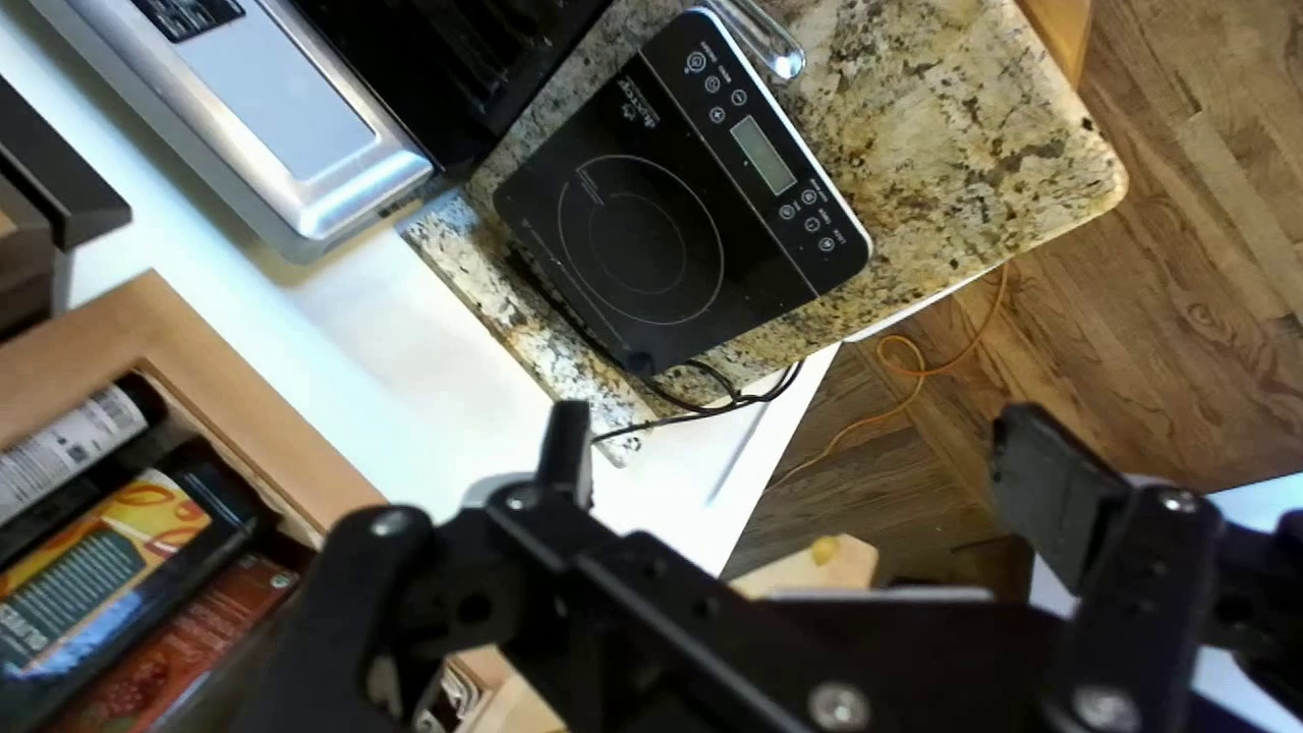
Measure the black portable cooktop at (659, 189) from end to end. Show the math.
Physical size ≈ 28.8 cm
Endpoints: (594, 95), (754, 326)
Size in pixels = √((754 - 594)² + (326 - 95)²) = 281 px
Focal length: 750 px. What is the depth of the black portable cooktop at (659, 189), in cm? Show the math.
Depth = focal length × physical size / size in pixels = 750 × 28.8 / 281 = 76.9 cm
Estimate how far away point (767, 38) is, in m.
0.567
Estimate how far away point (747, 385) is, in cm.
101.7
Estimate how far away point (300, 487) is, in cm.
45.3
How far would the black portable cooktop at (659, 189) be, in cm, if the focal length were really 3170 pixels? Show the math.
Depth = focal length × physical size / size in pixels = 3170 × 28.8 / 281 = 324.9 cm
